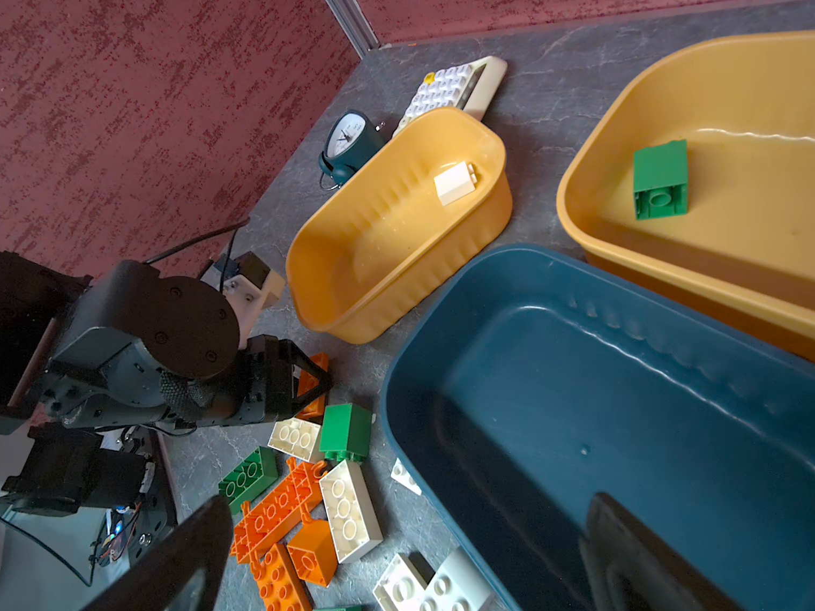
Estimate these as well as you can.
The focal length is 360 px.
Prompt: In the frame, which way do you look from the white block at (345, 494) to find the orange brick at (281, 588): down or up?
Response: Down

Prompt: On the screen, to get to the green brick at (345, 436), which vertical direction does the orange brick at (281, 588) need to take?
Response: Up

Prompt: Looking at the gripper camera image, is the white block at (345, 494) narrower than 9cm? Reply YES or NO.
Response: YES

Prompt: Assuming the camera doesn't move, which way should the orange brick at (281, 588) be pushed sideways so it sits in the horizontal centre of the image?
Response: Right

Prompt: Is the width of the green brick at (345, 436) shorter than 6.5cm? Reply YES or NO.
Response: YES

